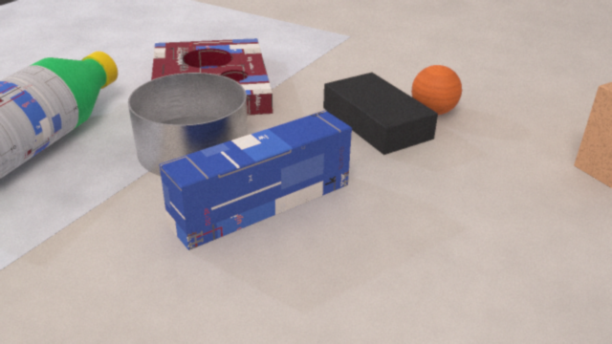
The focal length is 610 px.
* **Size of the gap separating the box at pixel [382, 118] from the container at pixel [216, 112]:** 83 mm
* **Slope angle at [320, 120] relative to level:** 0°
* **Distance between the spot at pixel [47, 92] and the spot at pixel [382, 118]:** 251 mm
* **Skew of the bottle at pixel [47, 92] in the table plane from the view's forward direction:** 21°
